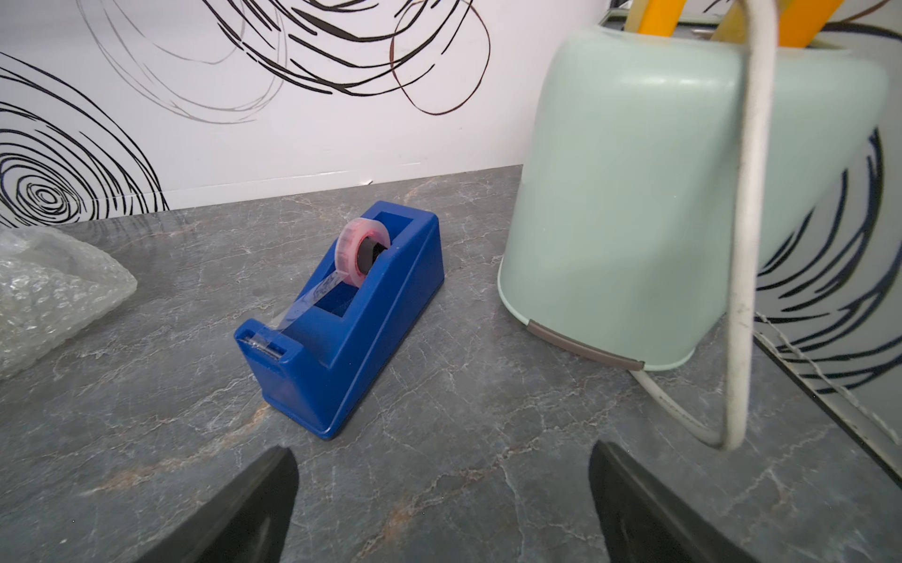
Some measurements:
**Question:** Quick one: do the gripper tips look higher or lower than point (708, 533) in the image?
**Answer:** Higher.

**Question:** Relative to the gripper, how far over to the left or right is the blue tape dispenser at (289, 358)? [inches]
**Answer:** Left 3.0 inches.

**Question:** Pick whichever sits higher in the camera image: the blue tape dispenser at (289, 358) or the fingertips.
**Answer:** The blue tape dispenser at (289, 358).

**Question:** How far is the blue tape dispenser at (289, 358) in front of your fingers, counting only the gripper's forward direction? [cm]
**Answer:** About 6.1 centimetres.

